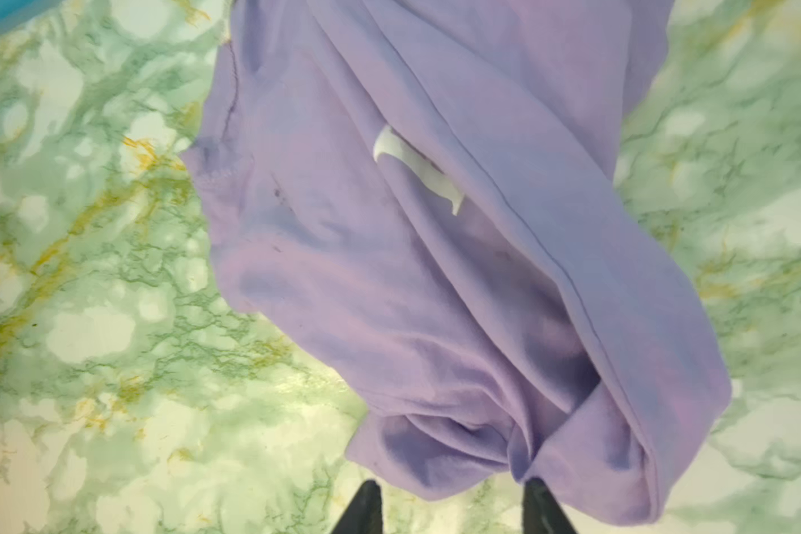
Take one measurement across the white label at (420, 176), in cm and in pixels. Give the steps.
True size ≈ 4.6 cm
Edges: (376, 138), (459, 210)
Apparent size = √((459 − 376)² + (210 − 138)²) = 110 px
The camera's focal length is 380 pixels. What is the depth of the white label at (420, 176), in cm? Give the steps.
Distance from the camera = focal length × true size ÷ apparent size = 380 × 4.6 ÷ 110 = 15.9 cm
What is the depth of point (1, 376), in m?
0.30
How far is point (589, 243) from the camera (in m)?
0.14
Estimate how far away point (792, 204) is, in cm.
17.7
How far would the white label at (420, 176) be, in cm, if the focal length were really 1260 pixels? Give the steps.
Distance from the camera = focal length × true size ÷ apparent size = 1260 × 4.6 ÷ 110 = 52.7 cm
